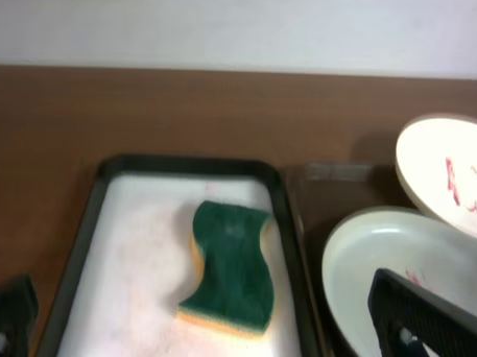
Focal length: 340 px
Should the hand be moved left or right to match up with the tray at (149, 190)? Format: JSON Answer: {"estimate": "left"}
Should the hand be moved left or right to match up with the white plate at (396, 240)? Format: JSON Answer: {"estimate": "right"}
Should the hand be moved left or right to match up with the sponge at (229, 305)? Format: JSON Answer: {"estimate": "right"}
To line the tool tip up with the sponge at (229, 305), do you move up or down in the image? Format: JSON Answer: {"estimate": "down"}
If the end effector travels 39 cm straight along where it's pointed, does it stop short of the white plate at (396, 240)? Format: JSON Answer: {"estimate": false}
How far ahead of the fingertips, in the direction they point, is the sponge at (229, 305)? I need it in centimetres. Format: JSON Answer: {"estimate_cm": 11.4}
